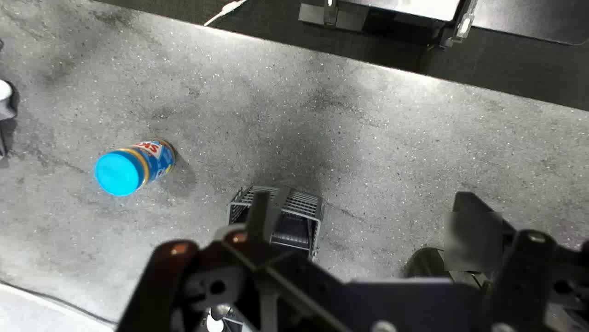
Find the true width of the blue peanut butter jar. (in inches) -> Best guess: 2.6 in.
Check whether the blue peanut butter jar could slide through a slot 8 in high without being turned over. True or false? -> true
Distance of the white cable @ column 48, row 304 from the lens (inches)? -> I'd say 31.1 in.
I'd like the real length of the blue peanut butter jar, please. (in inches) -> My estimate is 5.6 in.
